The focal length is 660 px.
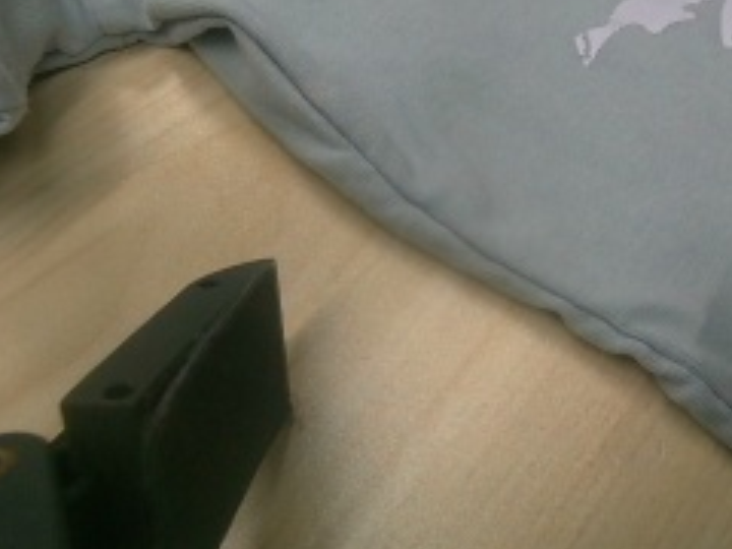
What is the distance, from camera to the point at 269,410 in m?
0.095

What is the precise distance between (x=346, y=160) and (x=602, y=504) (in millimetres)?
73

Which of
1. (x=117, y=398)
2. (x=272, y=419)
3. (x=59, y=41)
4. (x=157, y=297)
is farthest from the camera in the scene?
(x=59, y=41)

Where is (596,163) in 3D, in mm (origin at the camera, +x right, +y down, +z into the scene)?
(42, -20, 116)

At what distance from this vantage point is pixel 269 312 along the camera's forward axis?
0.090 meters

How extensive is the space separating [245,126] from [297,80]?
0.045 ft

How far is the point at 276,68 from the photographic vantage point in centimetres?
13.2

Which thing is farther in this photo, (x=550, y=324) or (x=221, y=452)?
(x=550, y=324)

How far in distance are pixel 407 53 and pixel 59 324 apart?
0.263ft

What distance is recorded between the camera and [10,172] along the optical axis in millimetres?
135

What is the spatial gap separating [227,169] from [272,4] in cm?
4.0

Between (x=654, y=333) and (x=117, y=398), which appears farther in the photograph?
(x=654, y=333)

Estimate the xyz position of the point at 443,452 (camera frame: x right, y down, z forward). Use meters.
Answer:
(0.012, 0.027, 0.100)

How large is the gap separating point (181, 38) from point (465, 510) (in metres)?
0.108

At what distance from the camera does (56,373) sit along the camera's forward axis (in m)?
0.114

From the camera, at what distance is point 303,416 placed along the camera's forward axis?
0.106 metres

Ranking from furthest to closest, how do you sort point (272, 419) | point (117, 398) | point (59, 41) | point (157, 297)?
point (59, 41), point (157, 297), point (272, 419), point (117, 398)

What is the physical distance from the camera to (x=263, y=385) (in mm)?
87

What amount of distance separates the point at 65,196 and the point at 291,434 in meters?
0.064

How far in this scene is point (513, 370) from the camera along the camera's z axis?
104 millimetres

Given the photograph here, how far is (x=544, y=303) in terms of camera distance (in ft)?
0.351

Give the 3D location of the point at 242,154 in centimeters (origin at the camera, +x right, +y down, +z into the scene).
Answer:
(-2.3, -2.3, 13.1)
